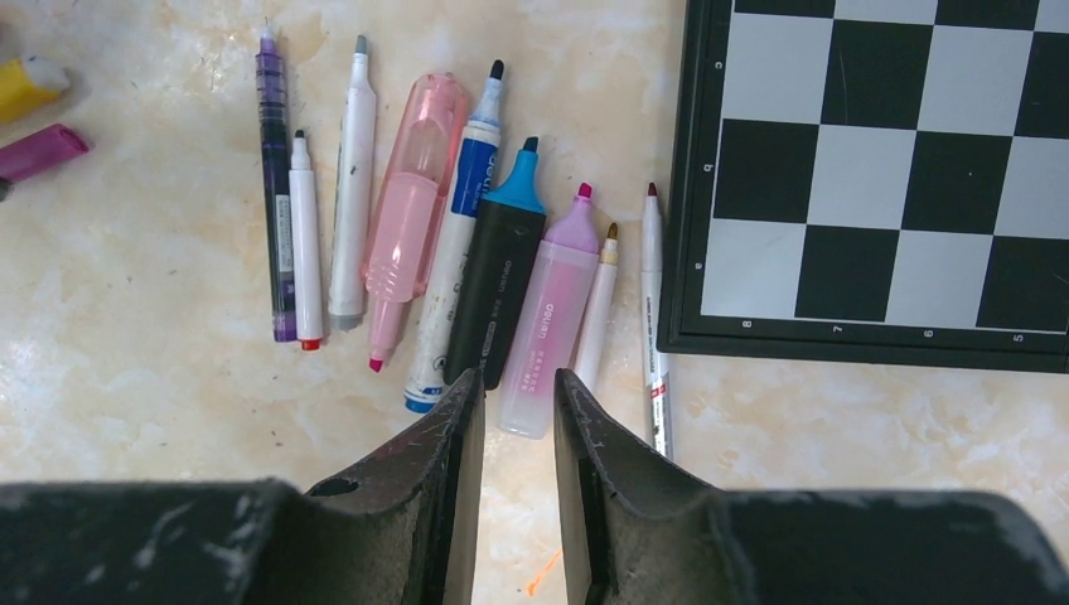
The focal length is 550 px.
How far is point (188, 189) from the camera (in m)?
0.217
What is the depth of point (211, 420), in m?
0.232
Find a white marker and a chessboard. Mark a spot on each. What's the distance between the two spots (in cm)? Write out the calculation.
White marker: at (347, 301), depth ≈ 21.4 cm
Chessboard: at (870, 227), depth ≈ 20.1 cm
Gap across the image ≈ 20.0 cm
Depth gap = 21.4 - 20.1 = 1.3 cm
Distance = √(gap across the image² + depth gap²) = √(20.0² + 1.3²) = 20.0 cm
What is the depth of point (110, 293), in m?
0.223
